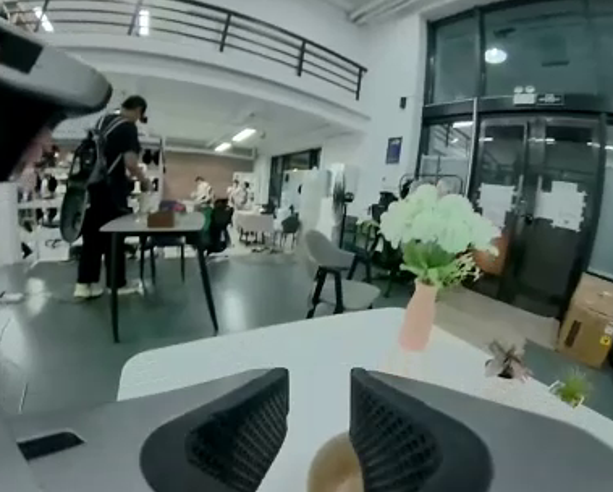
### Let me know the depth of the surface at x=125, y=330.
about 1.54 meters

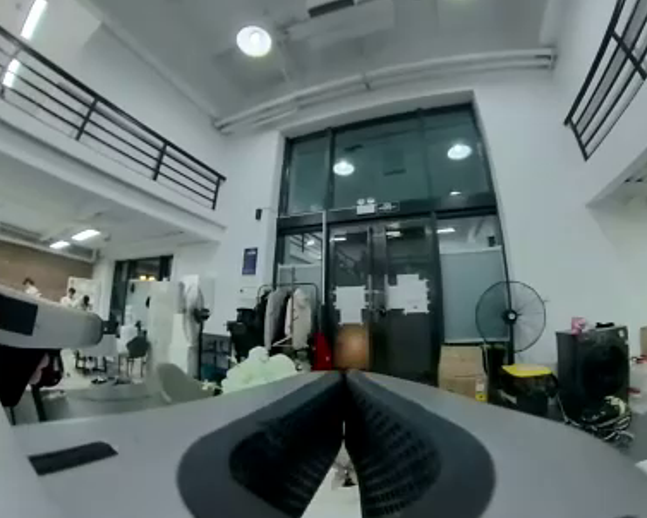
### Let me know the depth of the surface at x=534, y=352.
about 2.56 meters

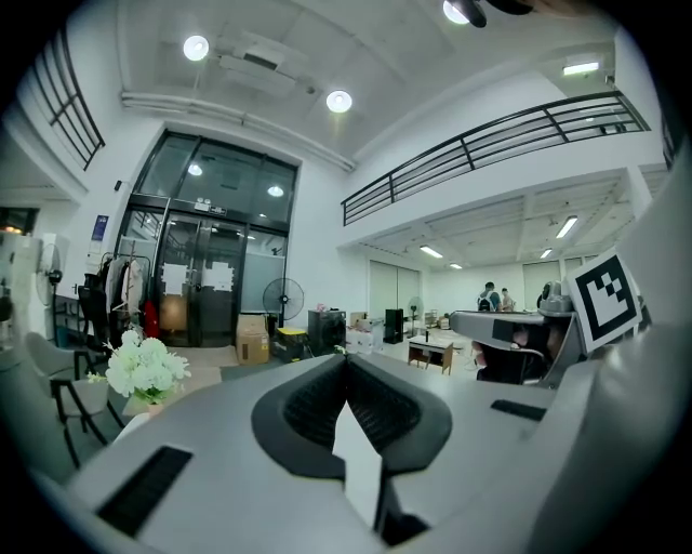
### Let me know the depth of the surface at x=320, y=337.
about 2.95 meters

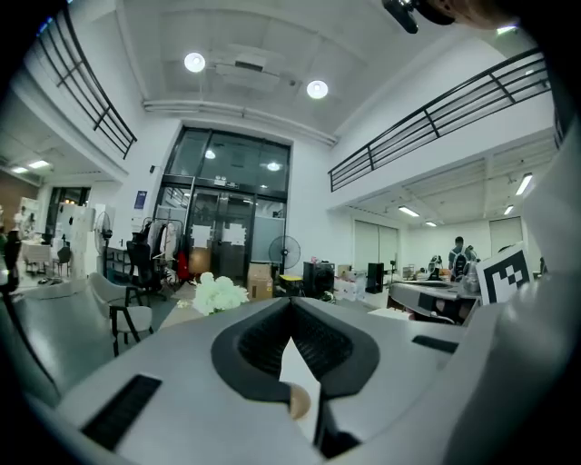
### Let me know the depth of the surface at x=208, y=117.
about 3.17 meters

